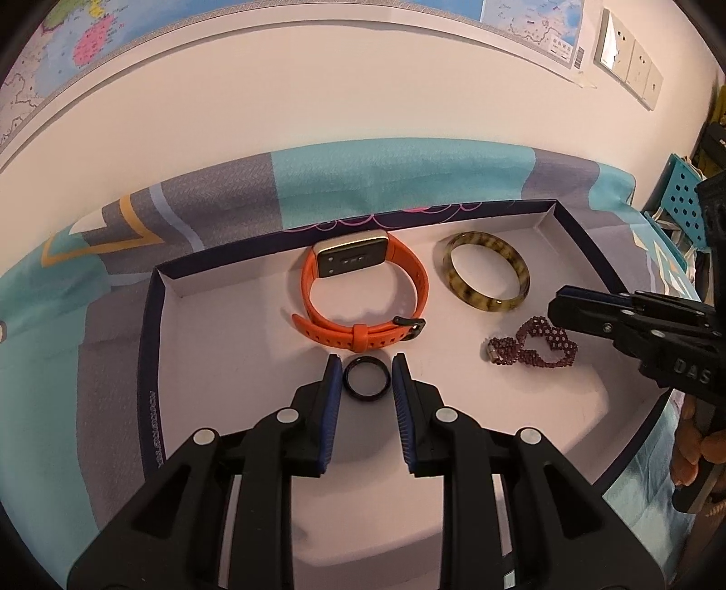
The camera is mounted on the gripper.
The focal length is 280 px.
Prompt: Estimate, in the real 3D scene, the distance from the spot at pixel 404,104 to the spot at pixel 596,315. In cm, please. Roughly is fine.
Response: Estimated: 19 cm.

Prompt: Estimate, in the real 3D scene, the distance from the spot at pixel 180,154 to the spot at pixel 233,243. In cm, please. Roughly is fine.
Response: Estimated: 9 cm.

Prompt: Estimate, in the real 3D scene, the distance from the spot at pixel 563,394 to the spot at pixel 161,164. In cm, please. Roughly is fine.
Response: Estimated: 31 cm.

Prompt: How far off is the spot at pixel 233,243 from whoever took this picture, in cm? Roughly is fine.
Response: The spot at pixel 233,243 sits about 14 cm away.

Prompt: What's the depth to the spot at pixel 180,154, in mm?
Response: That's 148 mm.

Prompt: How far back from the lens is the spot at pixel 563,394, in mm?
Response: Estimated at 126 mm.

